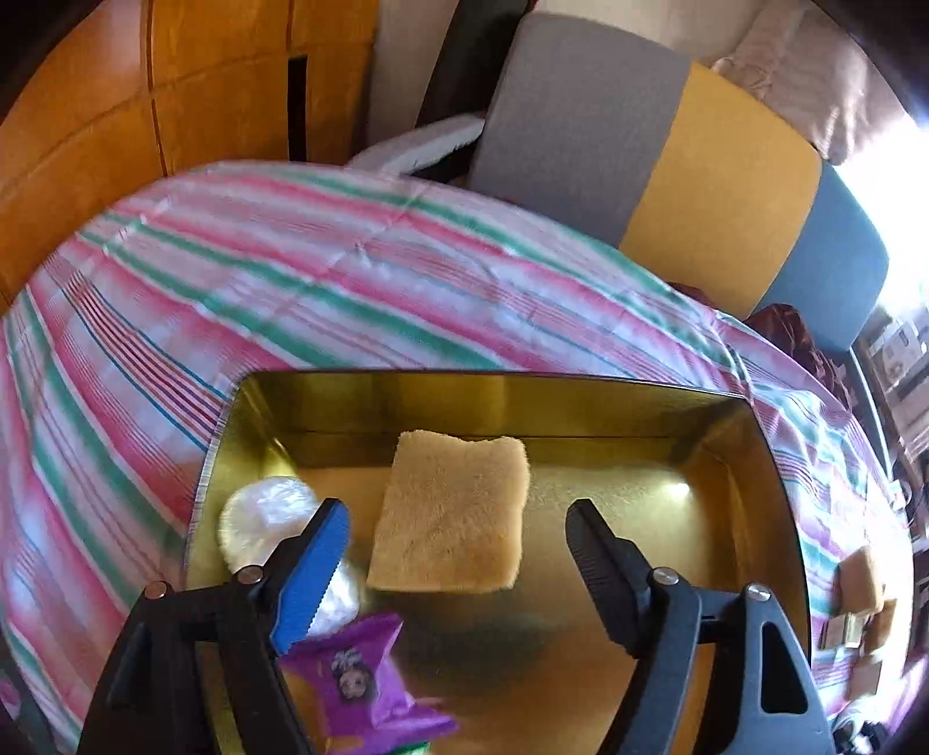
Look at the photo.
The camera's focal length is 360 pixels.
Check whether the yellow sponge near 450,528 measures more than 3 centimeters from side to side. yes
